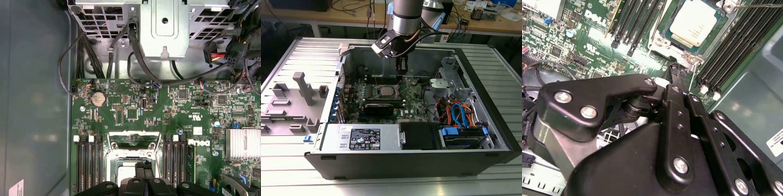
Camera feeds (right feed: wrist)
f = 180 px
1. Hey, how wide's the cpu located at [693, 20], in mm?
42 mm
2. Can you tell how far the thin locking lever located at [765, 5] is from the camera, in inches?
6.0 in
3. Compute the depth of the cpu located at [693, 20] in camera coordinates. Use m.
0.198 m
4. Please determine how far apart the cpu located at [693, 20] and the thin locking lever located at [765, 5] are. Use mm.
71 mm
